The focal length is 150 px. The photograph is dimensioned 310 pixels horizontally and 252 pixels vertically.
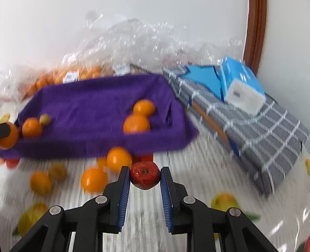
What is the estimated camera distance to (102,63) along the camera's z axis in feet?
1.364

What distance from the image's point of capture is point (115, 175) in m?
0.191

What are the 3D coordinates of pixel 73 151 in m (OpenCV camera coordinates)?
(-0.118, 0.037, 0.195)

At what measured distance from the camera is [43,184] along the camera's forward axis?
141 mm

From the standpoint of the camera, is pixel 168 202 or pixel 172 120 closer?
pixel 168 202

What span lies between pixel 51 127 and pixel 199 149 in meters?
0.276

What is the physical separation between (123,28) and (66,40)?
202 millimetres

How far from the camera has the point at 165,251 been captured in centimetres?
11.7

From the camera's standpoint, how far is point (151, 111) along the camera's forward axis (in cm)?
26.3

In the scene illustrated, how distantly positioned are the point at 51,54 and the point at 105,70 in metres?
0.250

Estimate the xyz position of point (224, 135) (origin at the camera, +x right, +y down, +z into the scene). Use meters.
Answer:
(0.108, 0.013, 0.217)

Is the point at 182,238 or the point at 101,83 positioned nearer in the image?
the point at 182,238

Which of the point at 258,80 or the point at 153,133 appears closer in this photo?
the point at 153,133

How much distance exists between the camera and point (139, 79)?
0.349 meters

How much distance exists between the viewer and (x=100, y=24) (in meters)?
0.390

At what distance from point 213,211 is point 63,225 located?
8.2cm

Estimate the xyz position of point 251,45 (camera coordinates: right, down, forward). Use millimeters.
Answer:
(385, -321, 450)

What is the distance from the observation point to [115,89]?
34.9 centimetres

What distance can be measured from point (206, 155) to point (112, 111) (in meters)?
0.189

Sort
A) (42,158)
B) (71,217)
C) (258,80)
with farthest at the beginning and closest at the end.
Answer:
(258,80)
(42,158)
(71,217)

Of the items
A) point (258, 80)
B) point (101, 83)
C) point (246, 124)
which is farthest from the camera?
point (258, 80)

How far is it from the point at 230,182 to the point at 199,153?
0.066 metres

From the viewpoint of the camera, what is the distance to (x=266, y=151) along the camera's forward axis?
19.4cm
